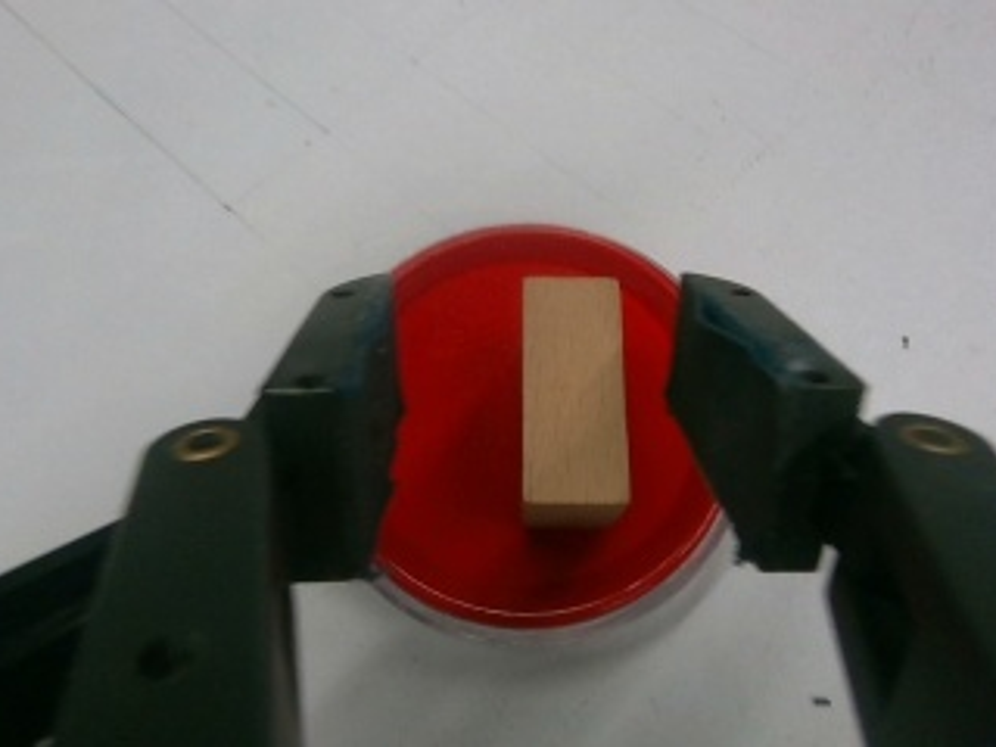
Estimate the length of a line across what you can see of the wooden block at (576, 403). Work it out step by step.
Physical size ≈ 1.4 cm
Opposite edges: (524, 403), (624, 403)
Size in the image = 624 − 524 = 100 px
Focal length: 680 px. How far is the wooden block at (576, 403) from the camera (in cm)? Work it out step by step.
Depth = focal length × physical size / size in the image = 680 × 1.4 / 100 = 9.5 cm
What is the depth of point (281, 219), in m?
0.157
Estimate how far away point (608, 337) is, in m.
0.101
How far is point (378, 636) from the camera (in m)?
0.123
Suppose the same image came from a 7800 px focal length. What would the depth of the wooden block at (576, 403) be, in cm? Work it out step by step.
Depth = focal length × physical size / size in the image = 7800 × 1.4 / 100 = 109.2 cm
